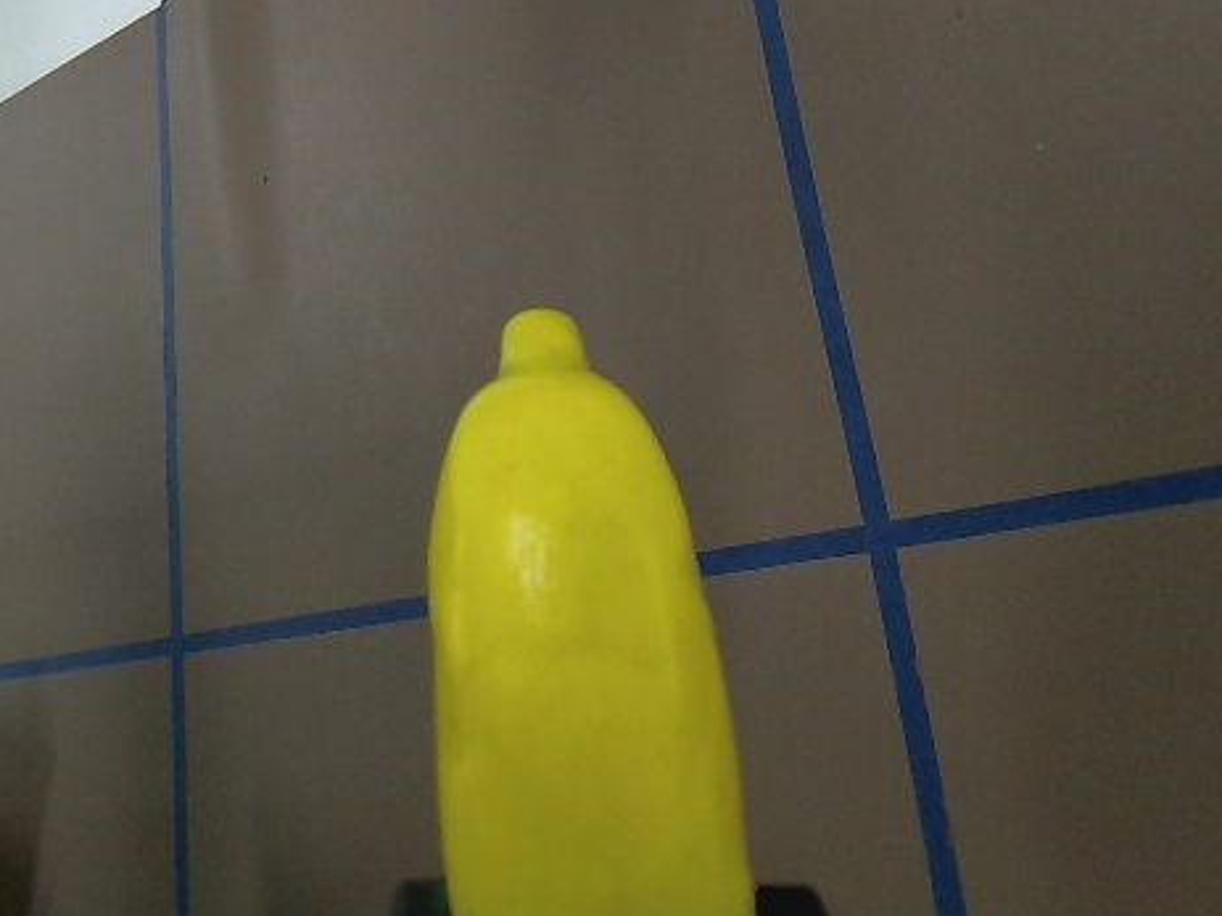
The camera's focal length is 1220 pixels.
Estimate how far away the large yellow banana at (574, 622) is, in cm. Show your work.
Actual size ≈ 3.2 cm
Edges: (436, 637), (706, 609)
Apparent size = √((706 − 436)² + (637 − 609)²) = 271 px
Depth = focal length × actual size ÷ apparent size = 1220 × 3.2 ÷ 271 = 14.4 cm
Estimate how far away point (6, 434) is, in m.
0.808
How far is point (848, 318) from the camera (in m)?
0.471
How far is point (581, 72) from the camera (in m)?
0.570
